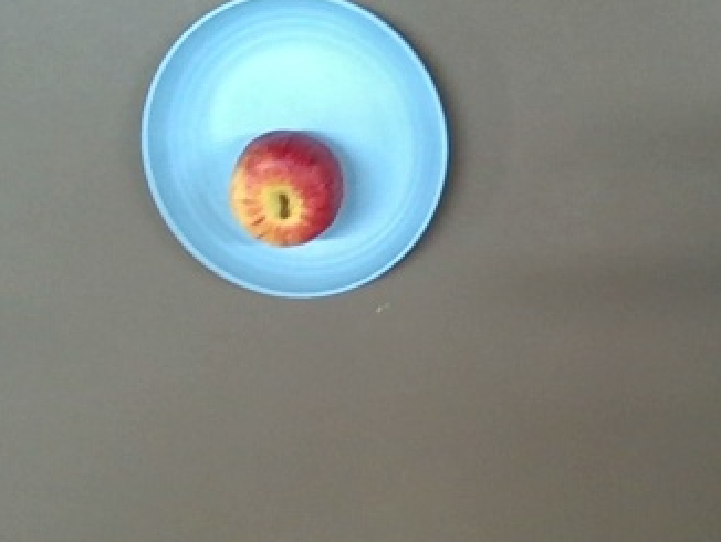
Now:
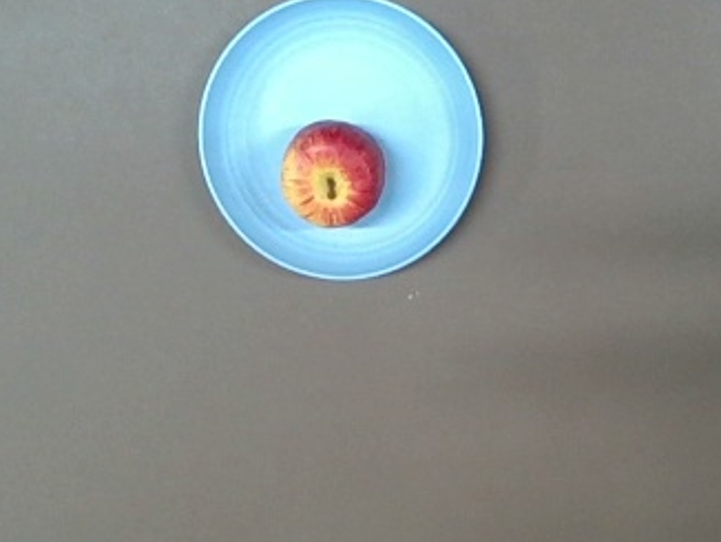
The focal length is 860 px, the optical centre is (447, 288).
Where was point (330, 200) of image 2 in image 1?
[283, 219]
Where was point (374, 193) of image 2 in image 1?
[331, 209]
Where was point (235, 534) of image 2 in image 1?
out of view
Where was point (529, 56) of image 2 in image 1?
[496, 50]
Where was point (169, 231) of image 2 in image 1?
[122, 248]
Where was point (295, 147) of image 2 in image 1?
[242, 164]
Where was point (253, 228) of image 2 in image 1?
[208, 245]
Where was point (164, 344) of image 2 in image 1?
[126, 363]
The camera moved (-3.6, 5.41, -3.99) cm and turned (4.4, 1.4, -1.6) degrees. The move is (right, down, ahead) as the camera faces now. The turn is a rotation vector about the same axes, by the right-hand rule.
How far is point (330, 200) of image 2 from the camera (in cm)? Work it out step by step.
Same point in image 1: (283, 219)
Lens distortion: small
Corrected for the turn = (283, 219) rotated by (-4.4, -1.4, 1.6) degrees = (263, 280)
Disparity in y = 280 - 200 = 80 px
Pixels from centre = 280 - 288 = -8 px
Depth = (focal length * move down - pixels from centre * move ahead) / disparity = (860 * 5.41 - (-8) * (-3.99)) / 80 = (4652.6 - 31.92) / 80 = 4620.68 / 80 = 57.8 cm
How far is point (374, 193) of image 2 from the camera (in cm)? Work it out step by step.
Same point in image 1: (331, 209)
Lens distortion: small
Corrected for the turn = (331, 209) rotated by (-4.4, -1.4, 1.6) degrees = (311, 272)
Disparity in y = 272 - 193 = 79 px
Pixels from centre = 272 - 288 = -16 px
Depth = (focal length * move down - pixels from centre * move ahead) / disparity = (860 * 5.41 - (-16) * (-3.99)) / 79 = (4652.6 - 63.84) / 79 = 4588.76 / 79 = 58.1 cm
